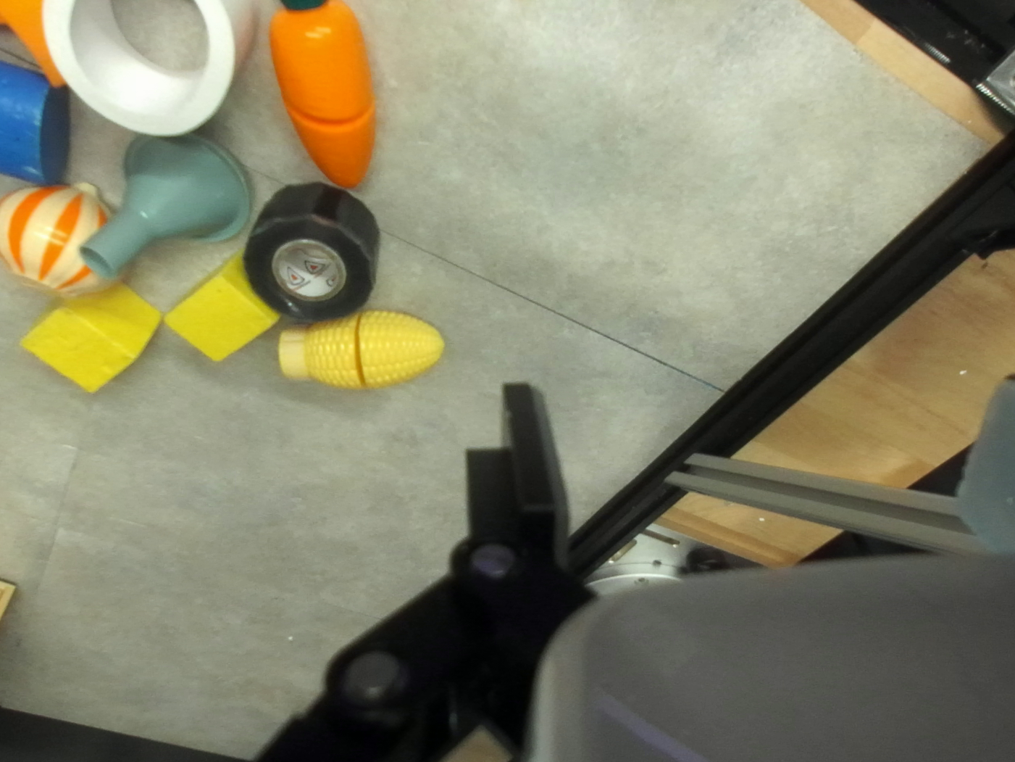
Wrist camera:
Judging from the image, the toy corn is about eight centimetres long.
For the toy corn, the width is four centimetres.
